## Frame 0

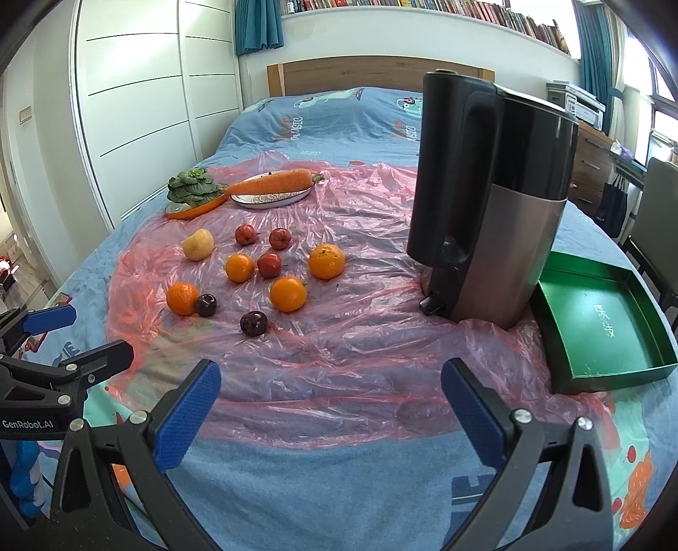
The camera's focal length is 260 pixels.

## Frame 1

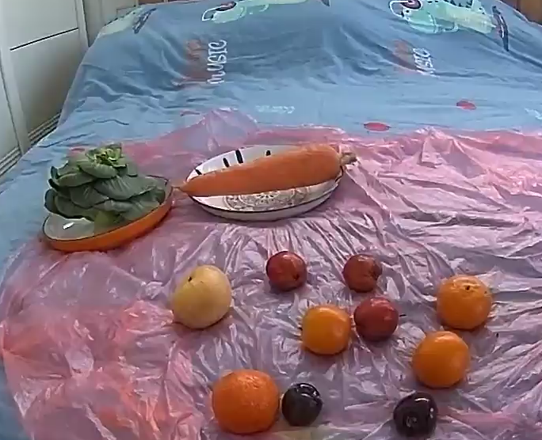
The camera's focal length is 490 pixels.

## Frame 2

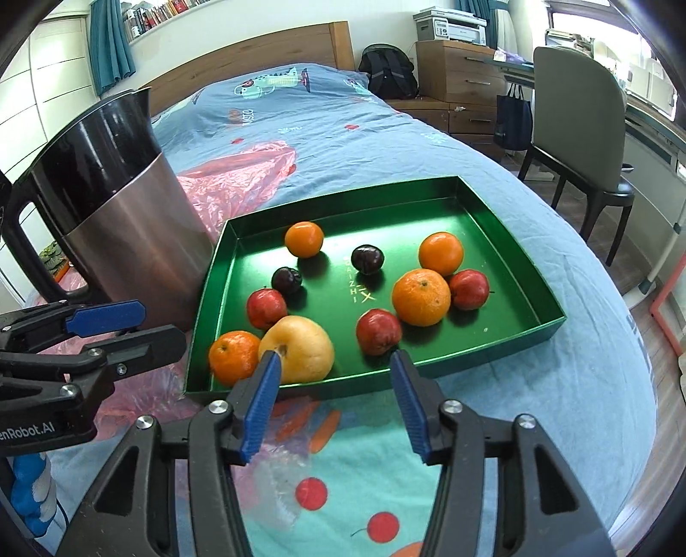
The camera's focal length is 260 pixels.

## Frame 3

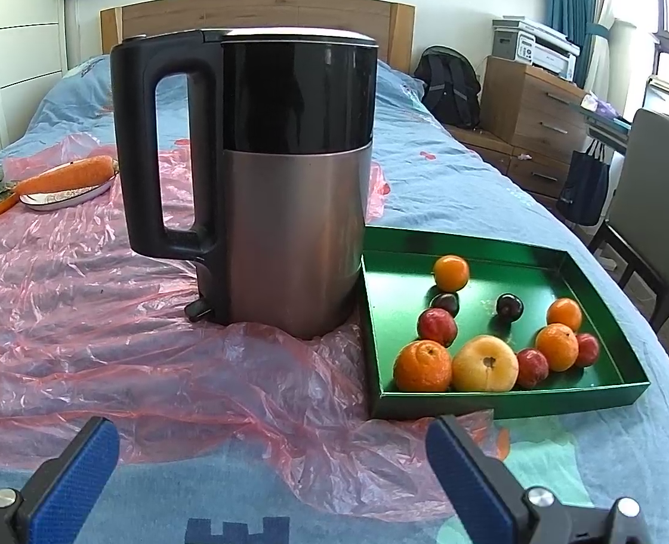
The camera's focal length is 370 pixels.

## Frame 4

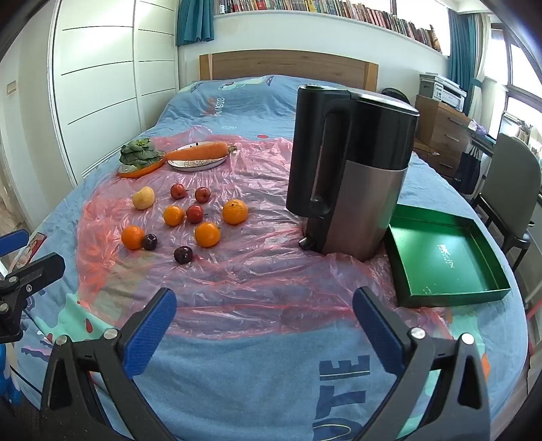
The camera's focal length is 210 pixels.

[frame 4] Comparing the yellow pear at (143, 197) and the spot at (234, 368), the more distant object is the yellow pear at (143, 197).
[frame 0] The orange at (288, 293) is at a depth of 11 inches.
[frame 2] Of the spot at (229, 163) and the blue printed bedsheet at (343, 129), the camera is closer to the spot at (229, 163).
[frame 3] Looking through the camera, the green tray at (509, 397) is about 9 inches away.
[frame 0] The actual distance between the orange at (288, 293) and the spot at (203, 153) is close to 59 inches.
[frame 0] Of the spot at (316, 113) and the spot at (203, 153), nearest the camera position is the spot at (316, 113).
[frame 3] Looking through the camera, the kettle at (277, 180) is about 9 inches away.
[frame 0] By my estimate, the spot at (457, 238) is 8 inches from the camera.
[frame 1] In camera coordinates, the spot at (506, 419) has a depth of 11 inches.
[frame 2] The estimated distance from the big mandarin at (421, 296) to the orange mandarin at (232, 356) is 6 inches.
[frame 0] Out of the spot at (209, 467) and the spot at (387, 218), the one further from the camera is the spot at (387, 218).
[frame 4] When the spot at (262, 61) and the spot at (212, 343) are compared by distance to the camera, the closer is the spot at (212, 343).
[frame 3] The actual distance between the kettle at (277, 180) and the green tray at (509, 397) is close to 9 inches.
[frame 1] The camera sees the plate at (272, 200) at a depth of 22 inches.
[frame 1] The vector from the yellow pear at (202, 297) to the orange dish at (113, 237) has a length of 7 inches.
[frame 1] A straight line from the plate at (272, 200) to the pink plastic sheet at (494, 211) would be 10 inches long.
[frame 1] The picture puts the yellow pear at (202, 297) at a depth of 15 inches.
